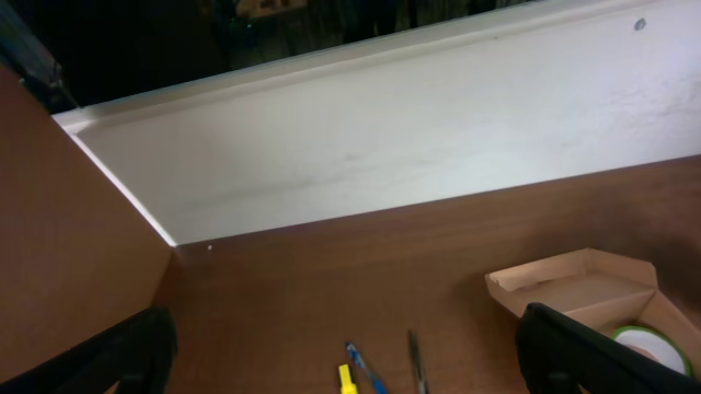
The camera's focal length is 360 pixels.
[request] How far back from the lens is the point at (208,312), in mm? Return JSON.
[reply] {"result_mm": 761}
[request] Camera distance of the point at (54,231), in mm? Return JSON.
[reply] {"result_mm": 617}
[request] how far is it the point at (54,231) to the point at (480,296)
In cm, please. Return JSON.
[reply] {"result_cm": 77.2}
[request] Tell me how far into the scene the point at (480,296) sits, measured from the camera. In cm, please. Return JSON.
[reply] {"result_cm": 65.9}
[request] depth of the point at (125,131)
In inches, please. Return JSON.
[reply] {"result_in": 27.6}
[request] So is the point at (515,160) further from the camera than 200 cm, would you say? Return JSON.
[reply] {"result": false}
